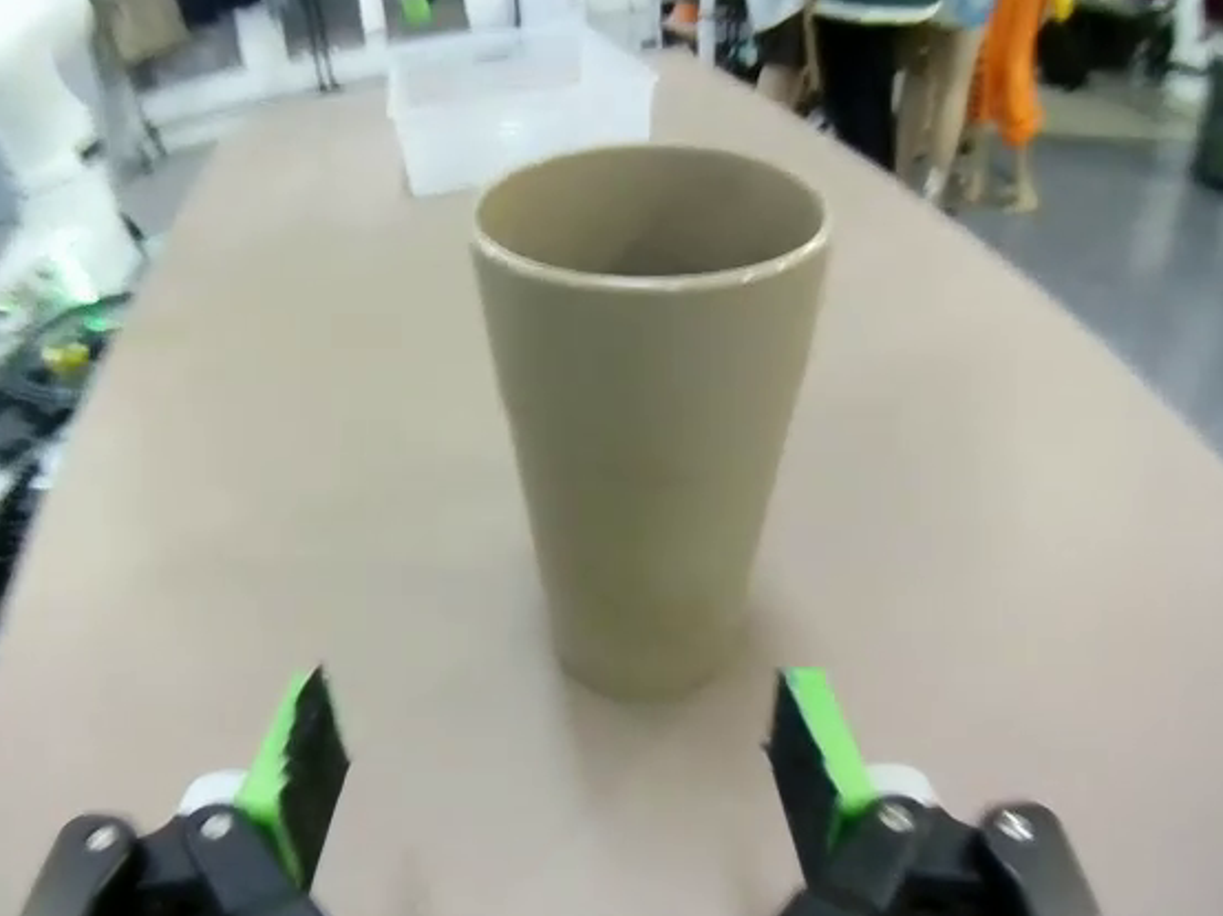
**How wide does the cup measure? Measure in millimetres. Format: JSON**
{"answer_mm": 70}

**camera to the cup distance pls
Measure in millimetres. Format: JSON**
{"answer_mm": 156}

